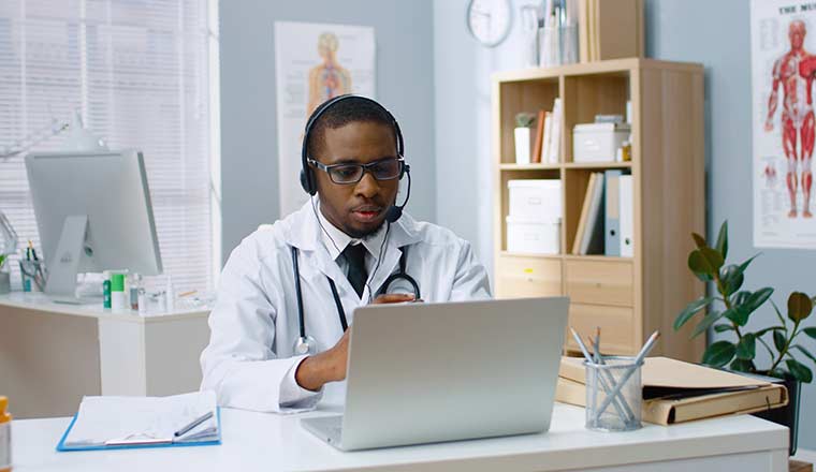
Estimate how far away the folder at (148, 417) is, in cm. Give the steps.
Opposite edges: (69, 425), (219, 418)
True span parallel to the image plane: about 23.7 cm
Span in pixels = sqrt((219 - 69)^2 + (425 - 418)^2) = 150 px
Focal length: about 1040 px
Distance = focal length * true span / span in pixels = 1040 * 23.7 / 150 = 164.3 cm
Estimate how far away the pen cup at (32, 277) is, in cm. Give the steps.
Opposite edges: (30, 260), (35, 291)
True span parallel to the image plane: about 12.1 cm
Span in pixels = sqrt((35 - 30)^2 + (291 - 260)^2) = 31 px
Distance = focal length * true span / span in pixels = 1040 * 12.1 / 31 = 405.9 cm
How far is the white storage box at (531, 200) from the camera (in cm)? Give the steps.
Opposite edges: (508, 200), (562, 200)
True span parallel to the image plane: about 22.5 cm
Span in pixels = 562 - 508 = 54 px
Distance = focal length * true span / span in pixels = 1040 * 22.5 / 54 = 433.3 cm
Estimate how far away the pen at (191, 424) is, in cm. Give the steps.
Opposite edges: (173, 436), (213, 412)
True span parallel to the image plane: about 7.1 cm
Span in pixels = sqrt((213 - 173)^2 + (436 - 412)^2) = 47 px
Distance = focal length * true span / span in pixels = 1040 * 7.1 / 47 = 157.1 cm
